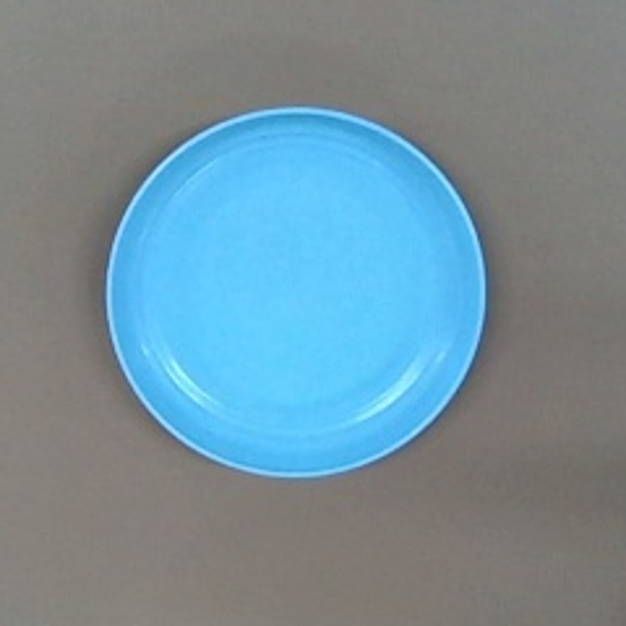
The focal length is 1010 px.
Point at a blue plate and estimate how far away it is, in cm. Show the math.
Pixel: (296, 272)
Opposite edges: (108, 292), (483, 292)
Apparent size = 483 - 108 = 375 px
True size: about 19.9 cm
Distance = focal length * true size / apparent size = 1010 * 19.9 / 375 = 53.6 cm
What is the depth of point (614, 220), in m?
0.54
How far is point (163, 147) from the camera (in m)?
0.53
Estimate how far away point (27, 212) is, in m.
0.54
